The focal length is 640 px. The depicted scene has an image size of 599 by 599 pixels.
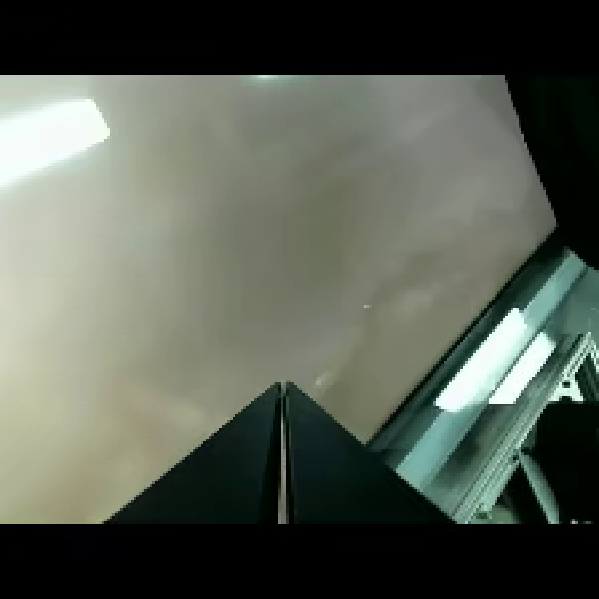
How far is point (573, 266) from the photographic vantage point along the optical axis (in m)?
0.906

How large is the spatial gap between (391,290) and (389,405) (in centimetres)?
12.1

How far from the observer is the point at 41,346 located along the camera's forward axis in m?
0.445

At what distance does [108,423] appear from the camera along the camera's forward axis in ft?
1.542

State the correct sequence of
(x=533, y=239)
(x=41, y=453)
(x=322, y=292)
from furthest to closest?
(x=533, y=239) → (x=322, y=292) → (x=41, y=453)

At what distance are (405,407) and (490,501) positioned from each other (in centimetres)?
13.9

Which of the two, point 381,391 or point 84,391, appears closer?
point 84,391

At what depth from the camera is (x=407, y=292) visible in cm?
69.8

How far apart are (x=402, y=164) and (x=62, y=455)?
47.1cm

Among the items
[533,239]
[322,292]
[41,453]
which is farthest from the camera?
[533,239]

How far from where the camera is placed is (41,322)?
0.446 meters

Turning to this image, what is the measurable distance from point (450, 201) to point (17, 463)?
1.823 ft

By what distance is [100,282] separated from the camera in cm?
47.5

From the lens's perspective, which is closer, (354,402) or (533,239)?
(354,402)

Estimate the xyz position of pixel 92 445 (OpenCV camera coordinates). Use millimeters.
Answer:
(-134, 97, 461)

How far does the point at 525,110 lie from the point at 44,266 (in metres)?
0.683

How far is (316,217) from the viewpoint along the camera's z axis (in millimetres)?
622

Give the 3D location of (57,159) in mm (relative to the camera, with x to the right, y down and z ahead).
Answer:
(-159, -109, 462)

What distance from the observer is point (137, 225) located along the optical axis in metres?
0.498

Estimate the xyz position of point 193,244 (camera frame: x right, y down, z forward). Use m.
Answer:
(-0.070, -0.054, 0.530)

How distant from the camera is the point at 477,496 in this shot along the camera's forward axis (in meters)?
0.686

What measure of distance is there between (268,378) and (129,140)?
0.230 metres

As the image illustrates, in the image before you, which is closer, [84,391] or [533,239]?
[84,391]
